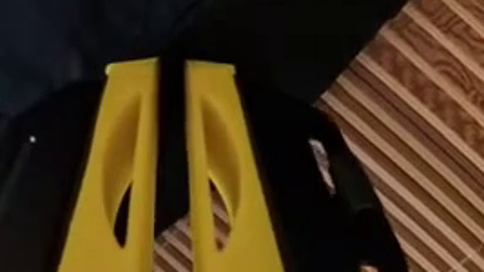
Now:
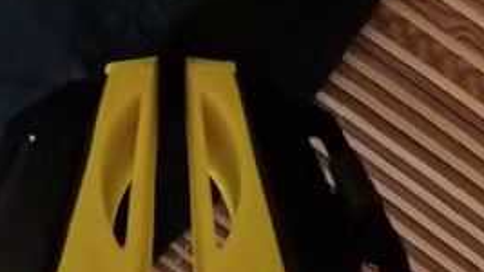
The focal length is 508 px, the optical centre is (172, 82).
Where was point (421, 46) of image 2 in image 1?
[407, 75]
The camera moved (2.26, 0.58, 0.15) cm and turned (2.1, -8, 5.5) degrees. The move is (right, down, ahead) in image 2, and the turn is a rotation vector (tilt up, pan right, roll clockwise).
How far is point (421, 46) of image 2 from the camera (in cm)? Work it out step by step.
Same point in image 1: (407, 75)
Lens distortion: too large to triangulate
Depth by eye ≈ 14.4 cm
